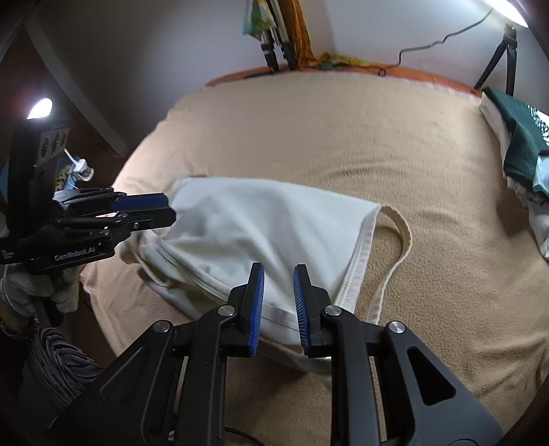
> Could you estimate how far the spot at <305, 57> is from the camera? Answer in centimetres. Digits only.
36.2
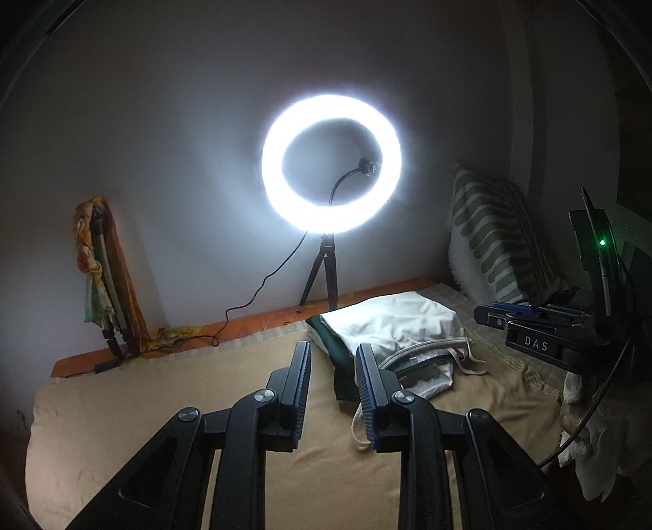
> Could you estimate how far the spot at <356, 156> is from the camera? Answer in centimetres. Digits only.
49.4
